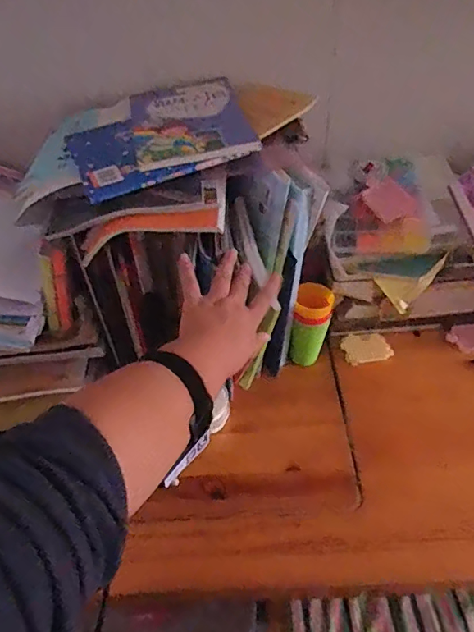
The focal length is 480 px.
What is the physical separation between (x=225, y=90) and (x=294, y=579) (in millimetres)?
644

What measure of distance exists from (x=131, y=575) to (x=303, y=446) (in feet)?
0.885

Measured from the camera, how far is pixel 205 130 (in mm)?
603

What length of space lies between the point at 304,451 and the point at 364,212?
1.155ft

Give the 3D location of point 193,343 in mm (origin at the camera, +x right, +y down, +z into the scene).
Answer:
(-39, 24, 425)

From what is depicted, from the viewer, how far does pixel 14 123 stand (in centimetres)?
111.4

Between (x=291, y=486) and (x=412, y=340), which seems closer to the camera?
(x=291, y=486)

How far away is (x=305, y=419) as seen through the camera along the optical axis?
0.694 metres

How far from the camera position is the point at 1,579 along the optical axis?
210mm

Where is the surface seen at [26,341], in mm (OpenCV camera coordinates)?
(-277, 33, 630)

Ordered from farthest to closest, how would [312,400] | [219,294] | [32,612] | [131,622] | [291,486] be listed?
1. [131,622]
2. [312,400]
3. [291,486]
4. [219,294]
5. [32,612]

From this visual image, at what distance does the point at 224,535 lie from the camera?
22.81 inches

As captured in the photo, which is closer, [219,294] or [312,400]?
[219,294]

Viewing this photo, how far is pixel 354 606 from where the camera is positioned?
2.476 ft

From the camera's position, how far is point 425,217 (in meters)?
0.685

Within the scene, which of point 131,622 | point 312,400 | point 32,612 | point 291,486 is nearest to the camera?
point 32,612

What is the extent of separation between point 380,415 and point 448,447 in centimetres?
9.6

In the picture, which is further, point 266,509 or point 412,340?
point 412,340

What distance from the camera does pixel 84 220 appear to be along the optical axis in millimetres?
541

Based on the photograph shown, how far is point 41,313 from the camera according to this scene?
61.8 cm

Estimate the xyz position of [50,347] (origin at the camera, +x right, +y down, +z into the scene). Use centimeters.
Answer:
(-25.7, 4.4, 65.9)

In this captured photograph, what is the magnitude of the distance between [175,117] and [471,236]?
0.437 metres

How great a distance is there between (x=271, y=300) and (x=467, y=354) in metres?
0.404
